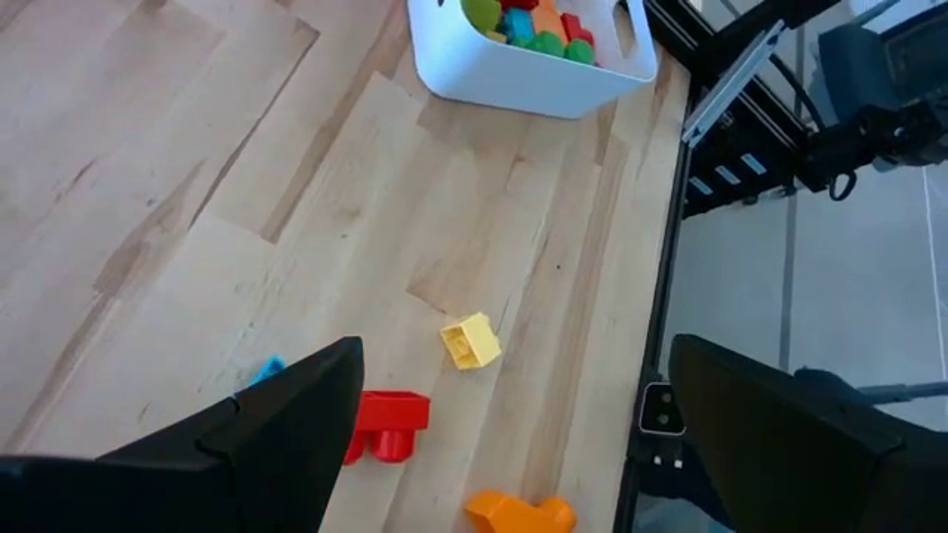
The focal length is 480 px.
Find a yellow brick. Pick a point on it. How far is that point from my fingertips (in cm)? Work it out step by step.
Where the fingertips would meet: pixel (522, 354), depth ~ 11.0 cm
Yellow brick: pixel (470, 341), depth ~ 31.2 cm
Ahead = object depth - fingertip depth = 31.2 - 11.0 = 20.2 cm
Right of the fingertips ~ -1.5 cm
Down from the fingertips ~ 2.7 cm
Straight-line distance = sqrt(ahead**2 + right**2 + down**2) = sqrt(20.2**2 + (-1.5)**2 + 2.7**2) = 20.4 cm
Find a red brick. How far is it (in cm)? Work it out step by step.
Location: (388, 422)
Edges: (381, 461), (399, 391)
Apparent size = sqrt((399 - 381)**2 + (461 - 391)**2) = 72 px
Physical size ~ 4.1 cm
Depth = focal length * physical size / apparent size = 480 * 4.1 / 72 = 27.3 cm
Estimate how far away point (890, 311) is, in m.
2.699
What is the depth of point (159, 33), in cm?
28.4
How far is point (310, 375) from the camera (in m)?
0.084
